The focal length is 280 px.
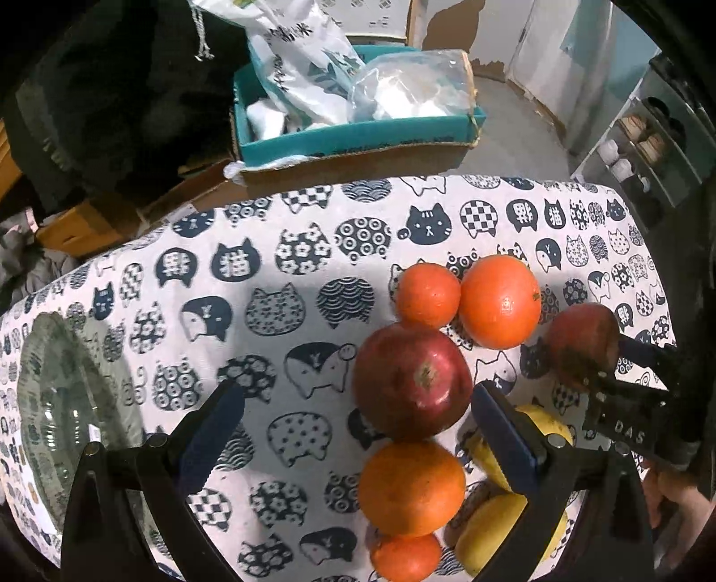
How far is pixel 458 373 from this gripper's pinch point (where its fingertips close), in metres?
0.054

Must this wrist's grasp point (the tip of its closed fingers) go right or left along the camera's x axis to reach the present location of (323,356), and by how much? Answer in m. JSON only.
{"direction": "left", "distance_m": 0.021}

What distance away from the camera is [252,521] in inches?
5.08

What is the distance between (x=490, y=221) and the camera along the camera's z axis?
21.8 centimetres

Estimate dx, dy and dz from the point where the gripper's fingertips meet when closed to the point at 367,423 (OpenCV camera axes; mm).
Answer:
(8, 47, 42)

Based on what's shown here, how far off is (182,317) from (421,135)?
0.353m

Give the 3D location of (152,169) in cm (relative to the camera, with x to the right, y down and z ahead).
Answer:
(-46.4, -30.4, 44.4)

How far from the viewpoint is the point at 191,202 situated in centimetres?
46.3

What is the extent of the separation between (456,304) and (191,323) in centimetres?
17.9

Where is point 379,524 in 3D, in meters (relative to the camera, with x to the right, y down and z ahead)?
(0.013, 0.120, 0.112)

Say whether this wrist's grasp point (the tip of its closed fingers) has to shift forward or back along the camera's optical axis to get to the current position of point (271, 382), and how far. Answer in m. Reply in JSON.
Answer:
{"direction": "forward", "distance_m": 0.039}

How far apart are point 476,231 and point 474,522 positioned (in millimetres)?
229

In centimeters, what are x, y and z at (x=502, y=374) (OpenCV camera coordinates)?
(11.7, 5.7, 19.1)

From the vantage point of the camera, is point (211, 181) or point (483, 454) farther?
point (211, 181)

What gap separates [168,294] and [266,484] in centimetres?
14.7

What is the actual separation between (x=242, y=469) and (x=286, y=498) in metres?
0.035

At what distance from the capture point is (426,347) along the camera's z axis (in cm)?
13.3

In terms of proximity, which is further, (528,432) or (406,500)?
(406,500)

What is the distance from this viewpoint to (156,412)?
140mm

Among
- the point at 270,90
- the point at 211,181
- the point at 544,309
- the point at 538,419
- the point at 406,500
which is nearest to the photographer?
the point at 406,500

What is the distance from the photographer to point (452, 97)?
0.299 m

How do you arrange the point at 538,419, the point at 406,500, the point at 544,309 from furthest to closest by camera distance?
the point at 544,309, the point at 538,419, the point at 406,500

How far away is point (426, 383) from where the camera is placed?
12.8 cm

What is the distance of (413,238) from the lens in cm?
21.0

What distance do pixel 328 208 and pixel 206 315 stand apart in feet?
0.393

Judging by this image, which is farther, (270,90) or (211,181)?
(211,181)

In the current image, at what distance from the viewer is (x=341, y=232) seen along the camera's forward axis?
0.646 feet
